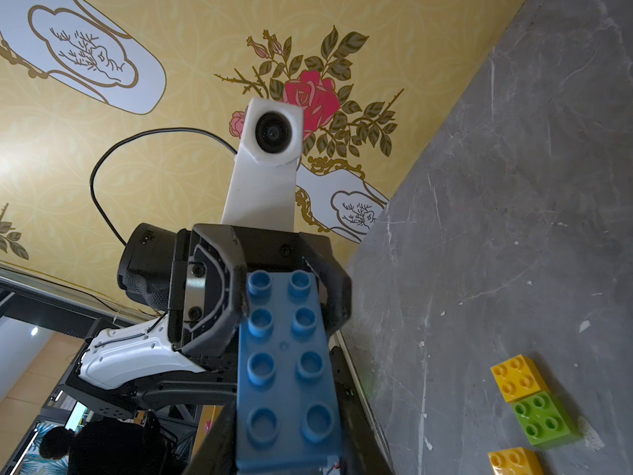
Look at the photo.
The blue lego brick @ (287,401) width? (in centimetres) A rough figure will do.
3 cm
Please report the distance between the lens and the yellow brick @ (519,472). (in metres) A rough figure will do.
0.24 m
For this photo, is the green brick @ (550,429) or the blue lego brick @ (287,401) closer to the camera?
the blue lego brick
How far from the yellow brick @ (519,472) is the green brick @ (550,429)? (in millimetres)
43 mm
